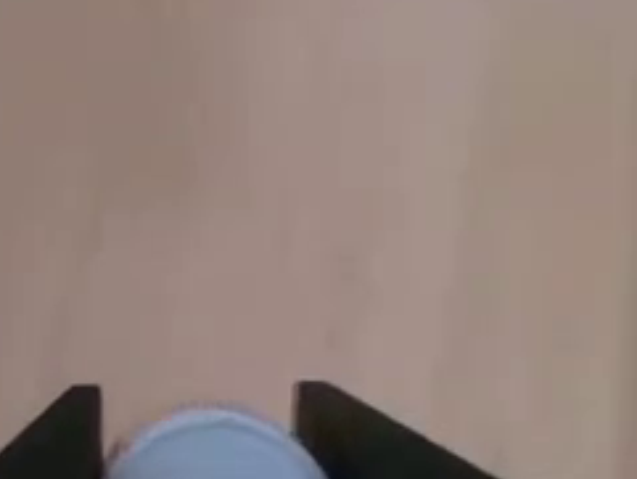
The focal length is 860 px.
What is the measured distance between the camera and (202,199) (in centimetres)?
21.7

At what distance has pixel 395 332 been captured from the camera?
221mm

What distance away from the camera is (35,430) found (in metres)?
0.087

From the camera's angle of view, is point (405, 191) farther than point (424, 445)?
Yes

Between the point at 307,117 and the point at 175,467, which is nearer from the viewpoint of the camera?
the point at 175,467

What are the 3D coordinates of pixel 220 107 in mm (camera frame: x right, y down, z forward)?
(-26, -34, 227)

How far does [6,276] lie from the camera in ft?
0.649

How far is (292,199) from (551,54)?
3.42 inches

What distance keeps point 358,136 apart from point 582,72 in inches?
2.67

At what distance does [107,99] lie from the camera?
218 millimetres

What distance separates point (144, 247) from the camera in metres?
0.210

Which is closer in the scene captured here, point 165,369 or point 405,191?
point 165,369

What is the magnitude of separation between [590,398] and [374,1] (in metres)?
0.118

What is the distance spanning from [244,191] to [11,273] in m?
0.062

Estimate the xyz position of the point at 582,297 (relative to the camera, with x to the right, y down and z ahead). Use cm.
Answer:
(6.5, 1.5, 23.8)

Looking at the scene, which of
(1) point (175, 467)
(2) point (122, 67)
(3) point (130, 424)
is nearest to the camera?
(1) point (175, 467)

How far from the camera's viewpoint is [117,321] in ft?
0.664

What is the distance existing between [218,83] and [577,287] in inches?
4.18

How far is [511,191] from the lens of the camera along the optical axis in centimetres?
24.2

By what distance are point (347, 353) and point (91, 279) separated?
0.215 ft

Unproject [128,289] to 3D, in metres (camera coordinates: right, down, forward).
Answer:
(-0.046, 0.012, 0.205)

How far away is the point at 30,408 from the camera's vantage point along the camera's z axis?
191 millimetres

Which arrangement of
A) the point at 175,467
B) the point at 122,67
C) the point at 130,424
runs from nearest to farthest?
the point at 175,467 < the point at 130,424 < the point at 122,67
